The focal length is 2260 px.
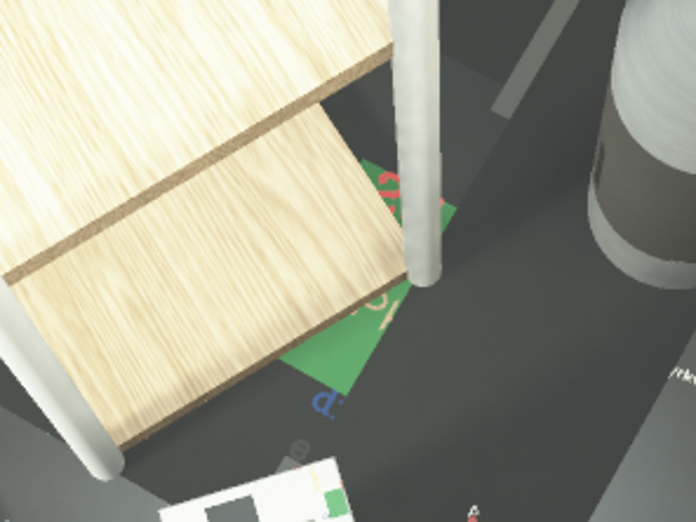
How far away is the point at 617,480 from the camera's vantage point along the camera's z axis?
947mm

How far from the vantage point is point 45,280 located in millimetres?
968

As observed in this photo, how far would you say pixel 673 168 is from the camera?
0.827 metres

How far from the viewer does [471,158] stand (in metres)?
0.989

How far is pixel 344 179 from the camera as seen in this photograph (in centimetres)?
97.5

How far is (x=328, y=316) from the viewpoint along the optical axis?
3.144 ft

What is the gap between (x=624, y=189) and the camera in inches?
34.82

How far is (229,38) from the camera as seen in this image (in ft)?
2.358
